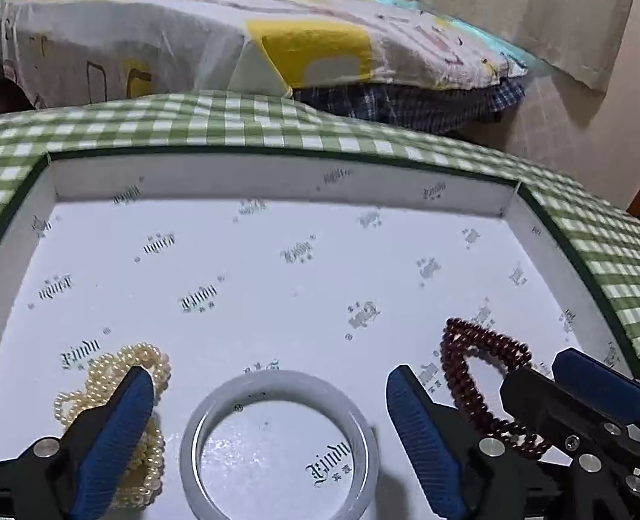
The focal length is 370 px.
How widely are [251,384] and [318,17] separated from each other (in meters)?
0.525

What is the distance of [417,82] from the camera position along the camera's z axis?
2.107 ft

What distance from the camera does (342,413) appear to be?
13.2 cm

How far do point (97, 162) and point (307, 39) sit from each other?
1.041 feet

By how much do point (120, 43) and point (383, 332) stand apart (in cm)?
58.5

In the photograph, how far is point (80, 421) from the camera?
0.235ft

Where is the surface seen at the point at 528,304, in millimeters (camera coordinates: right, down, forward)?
(133, 26, 209)

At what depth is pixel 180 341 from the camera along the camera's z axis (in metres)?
0.143

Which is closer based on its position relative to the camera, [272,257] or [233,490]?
[233,490]

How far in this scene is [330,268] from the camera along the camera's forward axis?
0.191 m

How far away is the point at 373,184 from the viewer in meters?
0.233

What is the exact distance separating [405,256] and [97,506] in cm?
19.0

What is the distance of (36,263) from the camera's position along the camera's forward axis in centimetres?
15.0

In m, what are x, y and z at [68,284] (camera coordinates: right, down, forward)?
(-0.118, 0.011, 0.146)

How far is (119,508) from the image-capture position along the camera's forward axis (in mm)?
90

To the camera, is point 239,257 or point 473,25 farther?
point 473,25

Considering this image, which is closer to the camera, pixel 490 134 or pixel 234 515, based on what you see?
pixel 234 515
